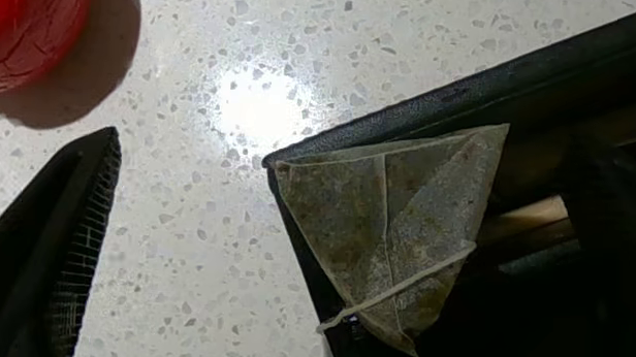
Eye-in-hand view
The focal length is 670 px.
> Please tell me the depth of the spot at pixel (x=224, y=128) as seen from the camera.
9.1 inches
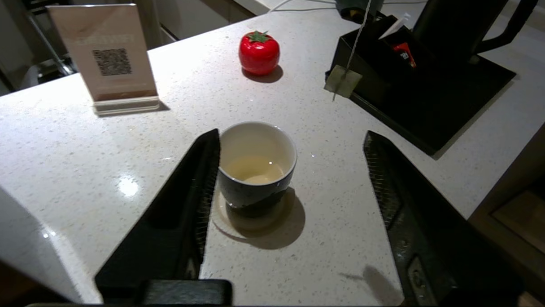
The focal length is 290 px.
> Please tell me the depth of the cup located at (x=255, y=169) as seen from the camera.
15.1 inches
